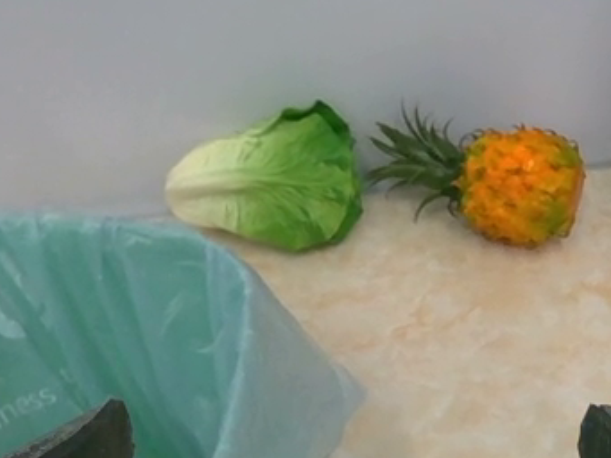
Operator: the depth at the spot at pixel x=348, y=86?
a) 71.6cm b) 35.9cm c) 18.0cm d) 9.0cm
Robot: a)
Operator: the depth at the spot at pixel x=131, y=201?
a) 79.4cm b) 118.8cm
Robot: a)
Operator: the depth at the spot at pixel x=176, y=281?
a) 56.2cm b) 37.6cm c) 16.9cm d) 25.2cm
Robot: b)
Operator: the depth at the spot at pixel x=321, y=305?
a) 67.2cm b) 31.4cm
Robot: a)
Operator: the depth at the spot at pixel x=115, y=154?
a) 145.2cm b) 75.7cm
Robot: b)
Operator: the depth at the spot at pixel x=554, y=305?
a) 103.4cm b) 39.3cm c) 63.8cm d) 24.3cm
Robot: c)
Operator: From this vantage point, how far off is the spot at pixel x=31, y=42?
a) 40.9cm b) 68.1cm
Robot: b)
